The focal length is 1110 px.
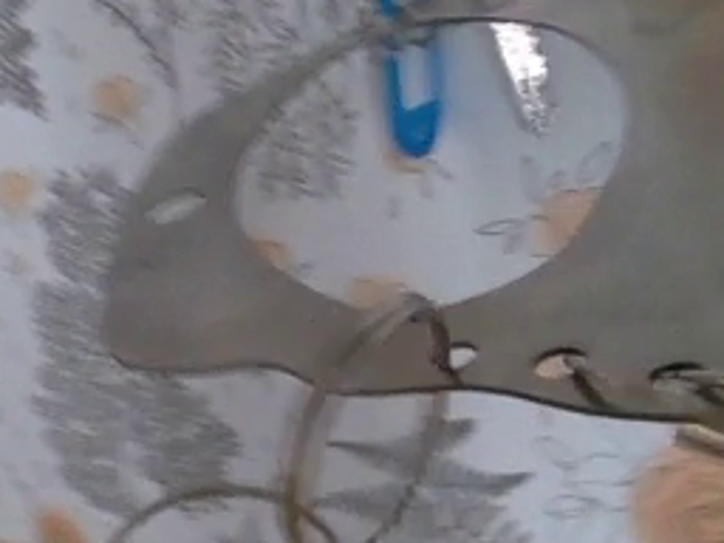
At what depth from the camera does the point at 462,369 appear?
29.0cm

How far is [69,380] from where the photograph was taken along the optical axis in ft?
1.21

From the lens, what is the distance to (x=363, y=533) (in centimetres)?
32.7

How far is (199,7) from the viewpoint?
0.29 m

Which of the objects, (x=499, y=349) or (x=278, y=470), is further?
(x=278, y=470)

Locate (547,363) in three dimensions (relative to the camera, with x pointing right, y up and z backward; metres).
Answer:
(0.044, -0.023, -0.278)

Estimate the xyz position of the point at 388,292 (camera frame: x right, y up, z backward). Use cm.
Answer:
(0.6, -0.6, -29.4)

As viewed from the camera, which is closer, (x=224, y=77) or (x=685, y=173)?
(x=685, y=173)

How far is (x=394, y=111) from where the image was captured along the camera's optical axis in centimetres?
27.5

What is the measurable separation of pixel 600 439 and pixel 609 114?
80 millimetres

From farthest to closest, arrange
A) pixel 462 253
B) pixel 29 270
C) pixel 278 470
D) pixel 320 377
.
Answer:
pixel 29 270 > pixel 278 470 > pixel 320 377 > pixel 462 253

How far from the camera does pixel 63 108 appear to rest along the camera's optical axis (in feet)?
1.07

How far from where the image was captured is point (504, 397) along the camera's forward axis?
11.32 inches

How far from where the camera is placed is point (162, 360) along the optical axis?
343 mm

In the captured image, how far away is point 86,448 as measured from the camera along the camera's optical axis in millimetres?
377

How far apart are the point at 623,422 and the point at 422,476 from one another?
0.06 meters

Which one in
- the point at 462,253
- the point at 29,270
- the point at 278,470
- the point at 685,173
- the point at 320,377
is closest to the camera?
the point at 685,173

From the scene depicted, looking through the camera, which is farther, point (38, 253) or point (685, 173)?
point (38, 253)

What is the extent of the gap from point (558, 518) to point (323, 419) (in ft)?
0.23

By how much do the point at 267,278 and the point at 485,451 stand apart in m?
0.08

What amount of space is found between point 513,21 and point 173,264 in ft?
0.41

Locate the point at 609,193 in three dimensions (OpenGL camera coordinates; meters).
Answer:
(0.053, 0.016, -0.257)
